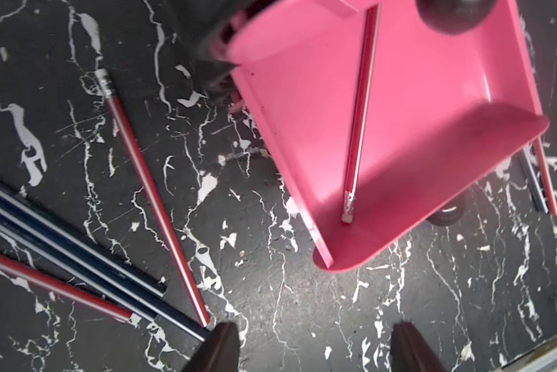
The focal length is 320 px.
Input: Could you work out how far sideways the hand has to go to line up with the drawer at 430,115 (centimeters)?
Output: Roughly 7.8 cm right for the drawer at 430,115.
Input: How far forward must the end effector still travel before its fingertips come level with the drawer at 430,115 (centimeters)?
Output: 14.8 cm more.
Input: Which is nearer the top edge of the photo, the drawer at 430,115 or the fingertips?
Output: The drawer at 430,115 is closer to the top edge than the fingertips.
